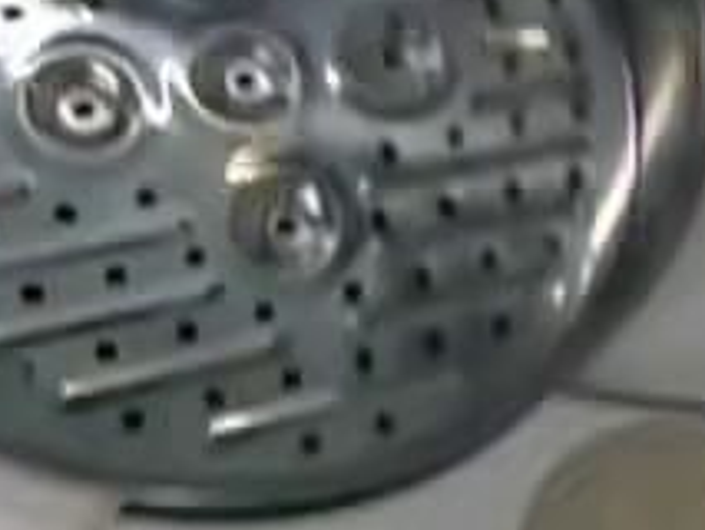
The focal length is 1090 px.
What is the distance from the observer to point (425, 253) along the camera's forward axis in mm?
380

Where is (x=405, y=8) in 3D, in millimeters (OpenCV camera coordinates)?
(21, -91, 404)

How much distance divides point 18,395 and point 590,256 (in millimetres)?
185

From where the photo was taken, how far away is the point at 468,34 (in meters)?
0.401

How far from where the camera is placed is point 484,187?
383 millimetres

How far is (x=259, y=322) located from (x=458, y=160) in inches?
3.45

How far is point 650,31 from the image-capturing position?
37.2 centimetres

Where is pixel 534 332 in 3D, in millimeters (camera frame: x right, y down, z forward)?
(63, 23, 370)

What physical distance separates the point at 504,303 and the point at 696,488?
0.159 metres

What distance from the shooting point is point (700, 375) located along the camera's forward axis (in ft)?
1.739

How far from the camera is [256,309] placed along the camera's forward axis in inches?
14.72

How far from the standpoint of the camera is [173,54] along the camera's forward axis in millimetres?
394

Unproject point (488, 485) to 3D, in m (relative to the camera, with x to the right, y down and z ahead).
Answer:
(0.064, 0.104, 0.506)

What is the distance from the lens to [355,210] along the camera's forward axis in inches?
15.08

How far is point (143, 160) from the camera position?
383mm

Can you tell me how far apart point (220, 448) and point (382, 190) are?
0.102 meters
